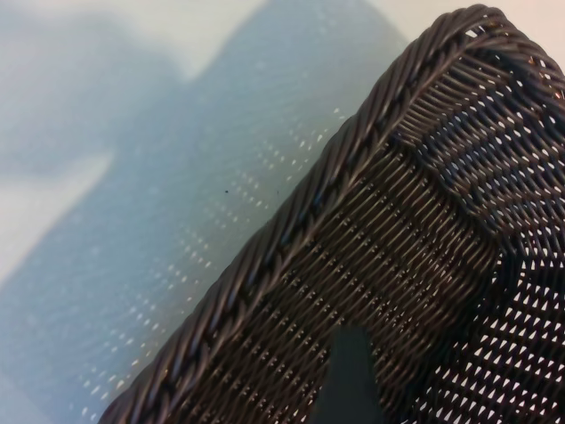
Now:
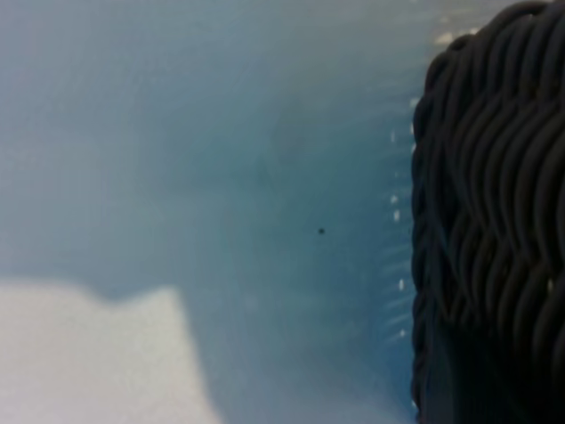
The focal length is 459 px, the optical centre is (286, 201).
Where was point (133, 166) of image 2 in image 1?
[130, 130]
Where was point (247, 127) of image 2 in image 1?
[183, 112]
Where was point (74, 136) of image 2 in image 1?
[104, 118]
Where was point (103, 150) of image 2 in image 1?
[117, 124]
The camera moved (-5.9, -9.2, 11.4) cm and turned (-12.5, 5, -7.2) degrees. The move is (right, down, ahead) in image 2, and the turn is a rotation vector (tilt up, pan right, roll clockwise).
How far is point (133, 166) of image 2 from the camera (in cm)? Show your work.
In image 1: (130, 130)
Lens distortion: small
Without the rotation = (130, 130) rotated by (12.5, -5, 7.2) degrees = (90, -7)
Disparity in y = -7 - 166 = -173 px
Pixels from centre = -7 - 201 = -208 px
Depth = (focal length * move down - pixels from centre * move ahead) / disparity = (459 * (-9.2) - (-208) * 11.4) / (-173) = (-4222.8 - (-2371.2)) / (-173) = -1851.6 / (-173) = 10.7 cm
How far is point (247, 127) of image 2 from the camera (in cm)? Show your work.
In image 1: (183, 112)
Lens distortion: small
Without the rotation = (183, 112) rotated by (12.5, -5, 7.2) degrees = (150, -18)
Disparity in y = -18 - 127 = -145 px
Pixels from centre = -18 - 201 = -219 px
Depth = (focal length * move down - pixels from centre * move ahead) / disparity = (459 * (-9.2) - (-219) * 11.4) / (-145) = (-4222.8 - (-2496.6)) / (-145) = -1726.2 / (-145) = 11.9 cm
